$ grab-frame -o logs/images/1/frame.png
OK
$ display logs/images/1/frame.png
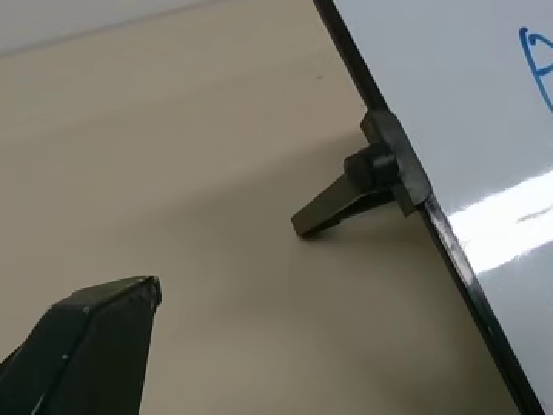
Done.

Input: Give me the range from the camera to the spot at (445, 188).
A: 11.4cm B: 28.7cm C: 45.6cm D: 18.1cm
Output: D
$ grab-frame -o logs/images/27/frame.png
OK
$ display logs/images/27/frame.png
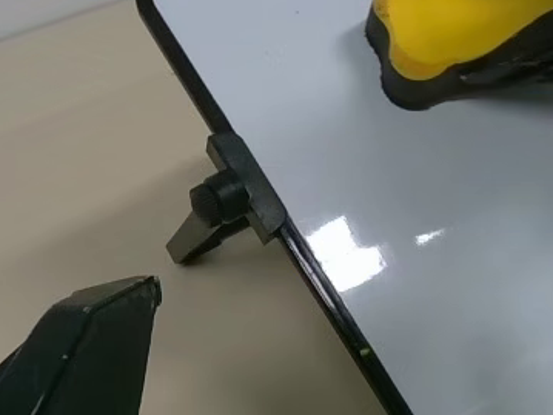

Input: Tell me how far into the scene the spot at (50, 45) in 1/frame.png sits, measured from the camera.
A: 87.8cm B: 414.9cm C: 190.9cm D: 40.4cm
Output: D
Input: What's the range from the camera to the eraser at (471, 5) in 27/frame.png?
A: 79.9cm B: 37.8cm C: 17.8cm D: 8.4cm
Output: C
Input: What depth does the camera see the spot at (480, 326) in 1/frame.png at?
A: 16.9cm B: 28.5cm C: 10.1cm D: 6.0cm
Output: A
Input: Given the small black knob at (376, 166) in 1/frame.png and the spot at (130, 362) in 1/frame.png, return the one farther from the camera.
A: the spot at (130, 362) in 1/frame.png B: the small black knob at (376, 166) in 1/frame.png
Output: B
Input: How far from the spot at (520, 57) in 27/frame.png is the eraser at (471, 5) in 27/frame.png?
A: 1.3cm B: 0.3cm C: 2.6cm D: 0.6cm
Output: C
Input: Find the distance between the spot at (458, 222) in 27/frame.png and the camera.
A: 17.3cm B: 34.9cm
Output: A
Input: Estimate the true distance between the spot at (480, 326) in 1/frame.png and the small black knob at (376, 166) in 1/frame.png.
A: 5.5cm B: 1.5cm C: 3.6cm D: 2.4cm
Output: A
